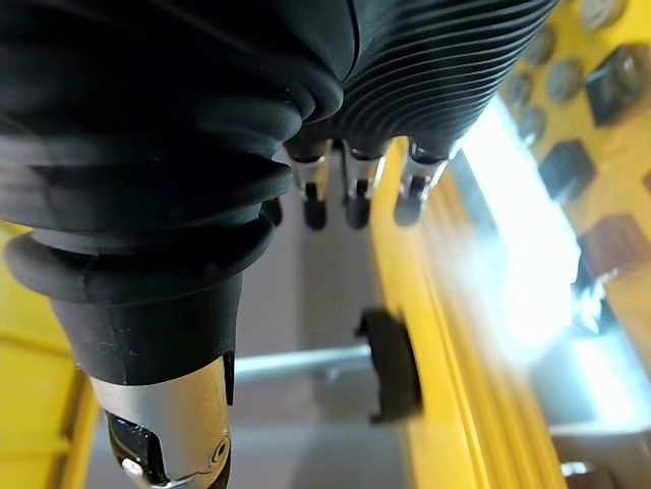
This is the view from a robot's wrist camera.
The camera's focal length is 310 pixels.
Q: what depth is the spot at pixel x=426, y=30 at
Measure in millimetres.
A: Roughly 69 millimetres
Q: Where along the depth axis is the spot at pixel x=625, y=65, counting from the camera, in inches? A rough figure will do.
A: Roughly 19 inches
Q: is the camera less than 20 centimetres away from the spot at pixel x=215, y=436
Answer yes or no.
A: Yes
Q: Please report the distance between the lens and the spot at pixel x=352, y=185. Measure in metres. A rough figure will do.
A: Roughly 0.16 metres
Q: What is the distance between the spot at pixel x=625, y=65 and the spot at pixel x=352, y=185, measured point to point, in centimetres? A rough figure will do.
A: Roughly 64 centimetres
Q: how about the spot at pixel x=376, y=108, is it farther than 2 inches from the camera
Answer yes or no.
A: Yes
